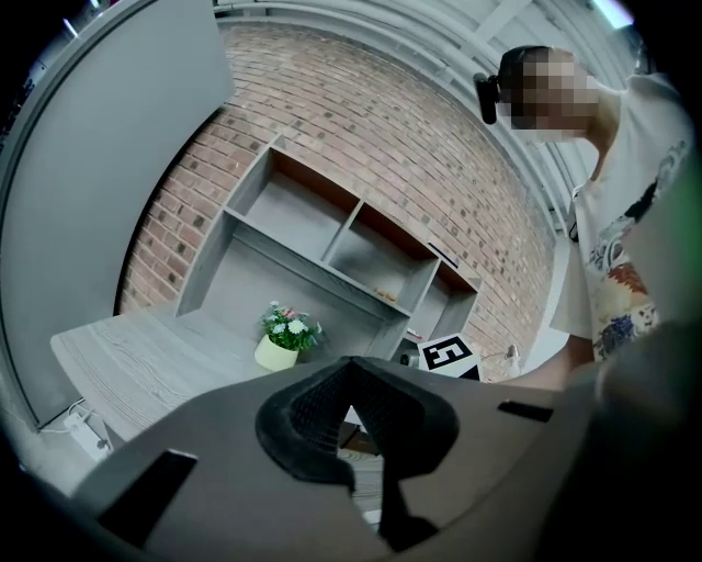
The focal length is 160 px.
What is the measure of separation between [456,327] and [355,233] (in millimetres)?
530

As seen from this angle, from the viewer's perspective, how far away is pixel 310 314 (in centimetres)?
54.7

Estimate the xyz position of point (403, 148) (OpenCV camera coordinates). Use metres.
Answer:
(0.237, -0.574, 0.604)

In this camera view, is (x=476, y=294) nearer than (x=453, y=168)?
Yes

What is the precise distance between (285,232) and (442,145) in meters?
0.88

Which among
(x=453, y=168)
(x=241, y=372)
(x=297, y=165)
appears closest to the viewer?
(x=241, y=372)

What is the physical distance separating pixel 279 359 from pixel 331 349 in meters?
0.20

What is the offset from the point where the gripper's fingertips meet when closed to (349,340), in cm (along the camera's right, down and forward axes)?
(-0.8, 17.6, 47.5)

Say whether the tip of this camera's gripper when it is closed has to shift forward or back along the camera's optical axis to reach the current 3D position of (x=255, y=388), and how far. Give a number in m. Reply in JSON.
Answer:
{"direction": "back", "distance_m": 0.056}

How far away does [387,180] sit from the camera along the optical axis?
596 millimetres

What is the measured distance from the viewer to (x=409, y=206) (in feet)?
2.04

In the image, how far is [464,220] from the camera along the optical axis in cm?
68.9

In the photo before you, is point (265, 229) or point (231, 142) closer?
point (265, 229)

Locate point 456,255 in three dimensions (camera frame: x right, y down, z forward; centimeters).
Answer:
(49.7, -10.8, 68.6)

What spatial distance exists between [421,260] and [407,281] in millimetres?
94

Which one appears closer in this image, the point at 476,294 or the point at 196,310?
the point at 196,310

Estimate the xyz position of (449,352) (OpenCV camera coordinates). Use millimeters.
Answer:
(117, 87, 167)

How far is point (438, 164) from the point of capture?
0.65m

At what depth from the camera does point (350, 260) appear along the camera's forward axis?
22.36 inches

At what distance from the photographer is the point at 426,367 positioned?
165 millimetres

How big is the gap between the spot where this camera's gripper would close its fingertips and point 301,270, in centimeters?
44.4

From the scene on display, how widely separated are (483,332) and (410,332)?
1.776 feet

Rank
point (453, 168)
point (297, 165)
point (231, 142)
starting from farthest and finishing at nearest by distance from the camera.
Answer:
point (453, 168), point (231, 142), point (297, 165)

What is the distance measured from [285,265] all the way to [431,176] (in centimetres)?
72.7

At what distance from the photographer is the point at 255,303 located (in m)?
0.50

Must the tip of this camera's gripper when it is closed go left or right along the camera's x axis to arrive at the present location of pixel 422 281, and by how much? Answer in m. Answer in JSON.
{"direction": "right", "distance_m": 0.234}

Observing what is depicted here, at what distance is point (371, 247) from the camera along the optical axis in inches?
22.89
